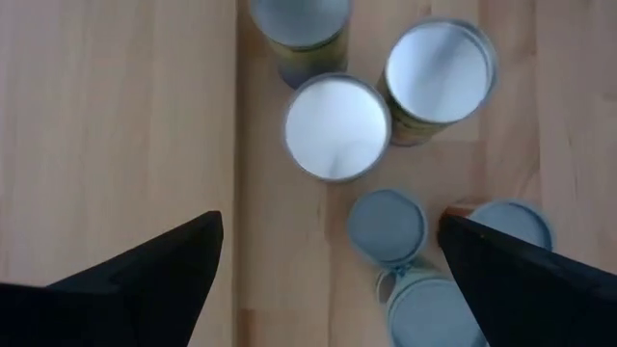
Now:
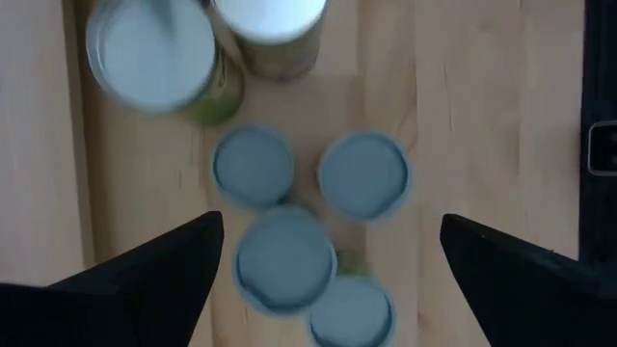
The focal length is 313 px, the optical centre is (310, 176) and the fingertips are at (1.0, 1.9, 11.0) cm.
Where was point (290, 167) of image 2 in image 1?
[421, 230]
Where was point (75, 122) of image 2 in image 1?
[234, 182]
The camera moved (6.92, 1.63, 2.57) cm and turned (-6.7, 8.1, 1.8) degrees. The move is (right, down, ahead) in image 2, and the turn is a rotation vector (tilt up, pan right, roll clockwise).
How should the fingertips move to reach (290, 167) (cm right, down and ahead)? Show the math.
In image 1: (421, 230)
Lens distortion: small
With the camera's turn undone = (421, 230) rotated by (6.7, -8.1, -1.8) degrees = (373, 189)
Shift in x = 373 − 290 = 83 px
Pixels from centre = 373 − 310 = 63 px
Depth = (focal length × move right − pixels from centre × move ahead) / shift = (313 × 6.92 − 63 × 2.57) / 83 = (2165.96 − 161.91) / 83 = 2004.05 / 83 = 24.1 cm
Right of the camera = (x − centre x) × depth / focal length = (290 − 310) × 24.1 / 313 = -1.5 cm
Down from the camera = (y − centre y) × depth / focal length = (167 − 176) × 24.1 / 313 = -0.7 cm
Offset = (right, down, depth) − fingertips = (-1.5, -0.7, 24.1) − (1.0, 1.9, 11.0) = (-2.5, -2.6, 13.1) cm
Is that point where the fingertips would close? no
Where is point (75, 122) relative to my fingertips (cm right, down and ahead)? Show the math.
In image 1: (234, 182)
Lens distortion: small
With the camera's turn undone = (234, 182) rotated by (6.7, -8.1, -1.8) degrees = (184, 148)
Shift in x = 184 − 75 = 109 px
Pixels from centre = 184 − 310 = -126 px
Depth = (focal length × move right − pixels from centre × move ahead) / shift = (313 × 6.92 − (-126) × 2.57) / 109 = (2165.96 − (-323.82)) / 109 = 2489.78 / 109 = 22.8 cm
Right of the camera ≈ -17.3 cm
Down from the camera ≈ -4.0 cm
Offset = (right, down, depth) − fingertips = (-17.3, -4.0, 22.8) − (1.0, 1.9, 11.0) = (-18.3, -5.9, 11.8) cm
Is that point where the fingertips would close? no
